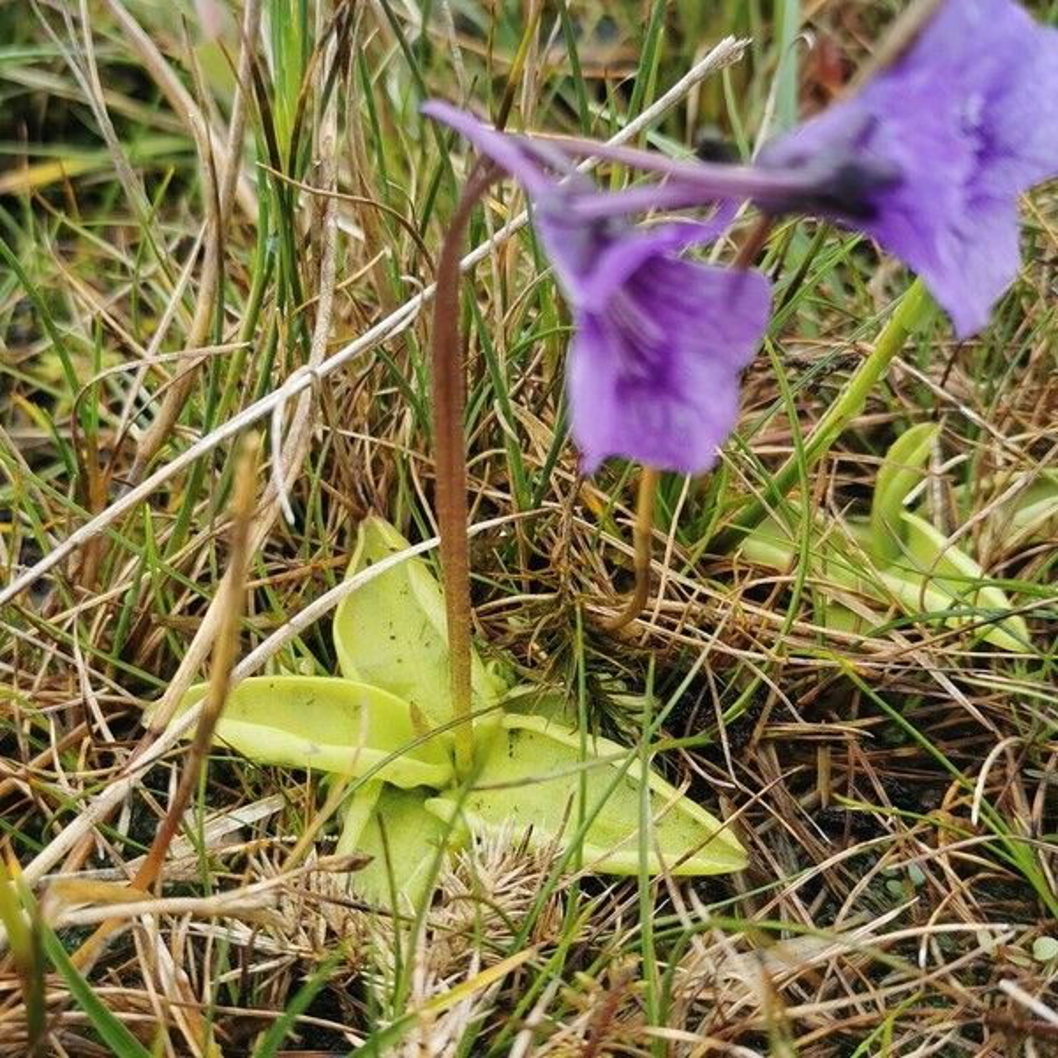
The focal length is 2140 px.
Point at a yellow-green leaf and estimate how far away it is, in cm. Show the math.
Pixel: (586, 790)
Edges: (480, 769), (745, 857)
Size in pixels = √((745 − 480)² + (857 − 769)²) = 279 px
Real size ≈ 3.4 cm
Distance from the camera = focal length × real size ÷ size in pixels = 2140 × 3.4 ÷ 279 = 26.1 cm
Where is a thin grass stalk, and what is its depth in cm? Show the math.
Pixel: (216, 688)
Edges: (89, 963), (258, 439)
Size in pixels = √((258 − 89)² + (963 − 439)²) = 551 px
Real size ≈ 5.6 cm
Distance from the camera = focal length × real size ÷ size in pixels = 2140 × 5.6 ÷ 551 = 21.7 cm
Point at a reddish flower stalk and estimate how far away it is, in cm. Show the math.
Pixel: (452, 466)
Edges: (457, 773), (473, 170)
Size in pixels = √((473 − 457)² + (773 − 170)²) = 603 px
Real size ≈ 6.7 cm
Distance from the camera = focal length × real size ÷ size in pixels = 2140 × 6.7 ÷ 603 = 23.8 cm
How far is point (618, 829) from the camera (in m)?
0.261
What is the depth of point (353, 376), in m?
0.306
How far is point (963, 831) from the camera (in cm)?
26.5
